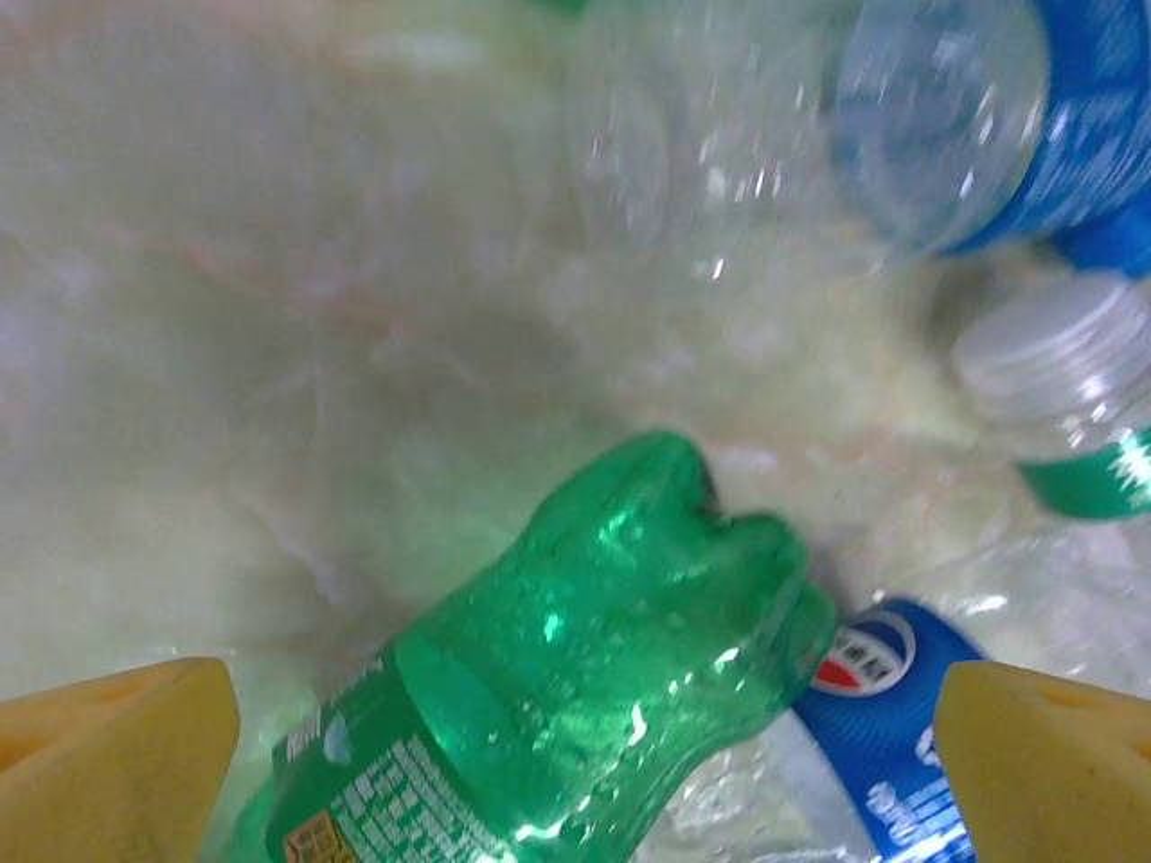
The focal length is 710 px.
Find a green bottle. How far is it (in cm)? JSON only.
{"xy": [644, 628], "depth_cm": 12.4}
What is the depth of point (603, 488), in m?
0.133
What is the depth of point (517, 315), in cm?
16.4
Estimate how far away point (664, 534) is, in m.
0.128
